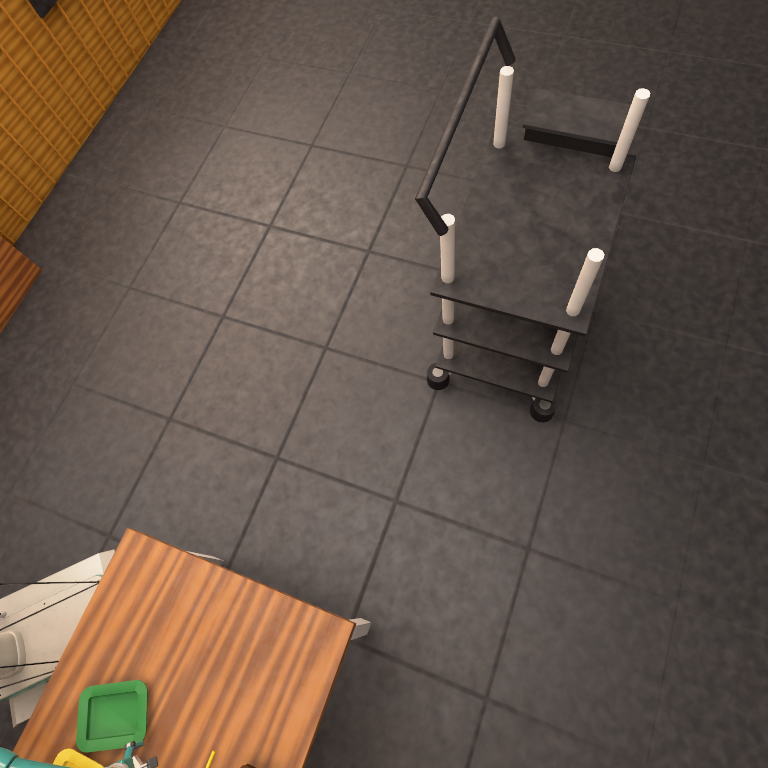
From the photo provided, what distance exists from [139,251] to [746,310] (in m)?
3.17

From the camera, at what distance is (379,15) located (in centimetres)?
367.7

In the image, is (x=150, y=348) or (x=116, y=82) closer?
(x=150, y=348)

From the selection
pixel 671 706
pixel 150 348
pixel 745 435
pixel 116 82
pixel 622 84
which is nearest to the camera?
pixel 671 706

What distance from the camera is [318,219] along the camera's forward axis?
3.12 meters

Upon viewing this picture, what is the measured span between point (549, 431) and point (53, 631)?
2.24m

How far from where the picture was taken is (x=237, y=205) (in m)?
3.23

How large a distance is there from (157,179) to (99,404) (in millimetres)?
1432

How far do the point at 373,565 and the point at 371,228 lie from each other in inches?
69.15

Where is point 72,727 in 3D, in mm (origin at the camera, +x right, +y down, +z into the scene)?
(-918, 1013, 1652)

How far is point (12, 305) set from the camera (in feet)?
10.17

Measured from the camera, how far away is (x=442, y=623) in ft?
7.56

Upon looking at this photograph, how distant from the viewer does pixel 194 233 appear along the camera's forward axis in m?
3.19

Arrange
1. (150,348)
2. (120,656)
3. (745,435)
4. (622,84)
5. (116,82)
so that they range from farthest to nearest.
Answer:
(116,82), (622,84), (150,348), (745,435), (120,656)

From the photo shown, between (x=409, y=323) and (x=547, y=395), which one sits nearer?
(x=547, y=395)

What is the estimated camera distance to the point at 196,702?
1640 millimetres

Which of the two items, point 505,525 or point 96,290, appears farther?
point 96,290

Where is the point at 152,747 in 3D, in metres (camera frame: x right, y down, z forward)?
(-0.665, 1.044, 1.609)

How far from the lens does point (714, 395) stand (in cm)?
252.2

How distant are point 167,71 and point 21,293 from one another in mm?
1766

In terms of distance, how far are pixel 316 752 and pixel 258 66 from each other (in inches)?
150.30

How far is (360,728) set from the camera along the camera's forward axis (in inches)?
86.55

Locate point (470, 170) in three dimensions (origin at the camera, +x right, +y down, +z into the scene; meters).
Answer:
(0.484, -1.194, 3.133)
